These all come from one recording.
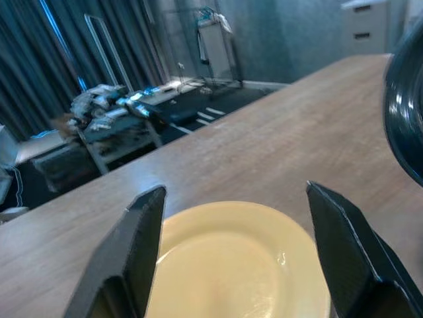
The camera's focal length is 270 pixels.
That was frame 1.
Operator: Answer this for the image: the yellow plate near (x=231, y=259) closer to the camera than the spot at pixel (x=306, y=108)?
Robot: Yes.
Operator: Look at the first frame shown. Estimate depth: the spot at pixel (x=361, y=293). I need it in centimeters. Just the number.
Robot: 6.8
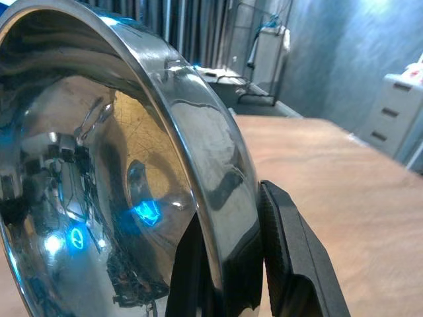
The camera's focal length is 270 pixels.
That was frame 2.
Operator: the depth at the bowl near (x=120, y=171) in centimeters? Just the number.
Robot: 14.9
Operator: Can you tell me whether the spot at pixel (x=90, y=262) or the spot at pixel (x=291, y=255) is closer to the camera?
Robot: spot at pixel (x=291, y=255)
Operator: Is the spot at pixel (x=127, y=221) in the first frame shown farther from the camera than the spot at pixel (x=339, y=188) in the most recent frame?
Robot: No.
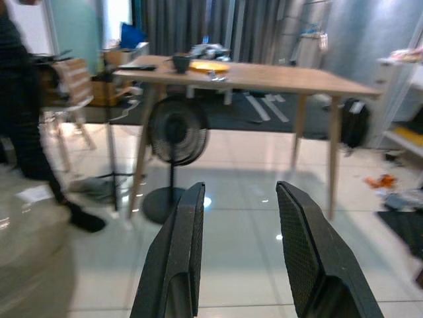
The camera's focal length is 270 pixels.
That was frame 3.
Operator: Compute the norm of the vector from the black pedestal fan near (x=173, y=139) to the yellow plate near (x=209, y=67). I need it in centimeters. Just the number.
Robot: 34.8
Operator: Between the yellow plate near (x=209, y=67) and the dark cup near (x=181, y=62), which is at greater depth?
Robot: yellow plate
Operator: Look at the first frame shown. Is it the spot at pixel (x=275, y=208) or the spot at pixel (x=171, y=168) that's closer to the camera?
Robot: spot at pixel (x=275, y=208)
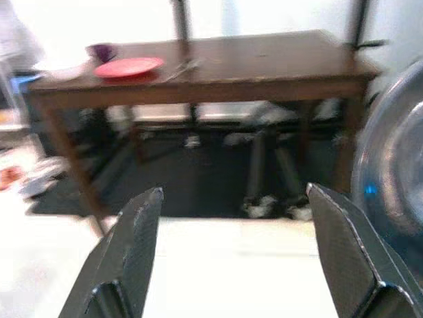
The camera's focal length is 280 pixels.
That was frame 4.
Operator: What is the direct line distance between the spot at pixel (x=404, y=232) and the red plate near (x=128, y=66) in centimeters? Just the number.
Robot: 86.2
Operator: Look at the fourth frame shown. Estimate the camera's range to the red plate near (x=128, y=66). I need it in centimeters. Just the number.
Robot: 86.6
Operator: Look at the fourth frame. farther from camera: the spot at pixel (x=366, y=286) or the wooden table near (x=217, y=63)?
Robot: wooden table near (x=217, y=63)
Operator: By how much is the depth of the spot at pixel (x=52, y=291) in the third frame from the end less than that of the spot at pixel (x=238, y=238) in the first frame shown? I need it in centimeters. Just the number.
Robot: 8.2
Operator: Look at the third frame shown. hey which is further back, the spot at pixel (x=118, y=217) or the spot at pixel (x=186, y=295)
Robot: spot at pixel (x=118, y=217)
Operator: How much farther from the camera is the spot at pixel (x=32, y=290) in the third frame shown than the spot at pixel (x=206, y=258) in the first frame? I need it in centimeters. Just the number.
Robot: 41.2
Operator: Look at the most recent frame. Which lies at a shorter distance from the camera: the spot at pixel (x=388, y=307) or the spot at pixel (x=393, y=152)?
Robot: spot at pixel (x=388, y=307)
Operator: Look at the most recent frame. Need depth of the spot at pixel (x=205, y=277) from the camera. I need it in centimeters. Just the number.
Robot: 95.0
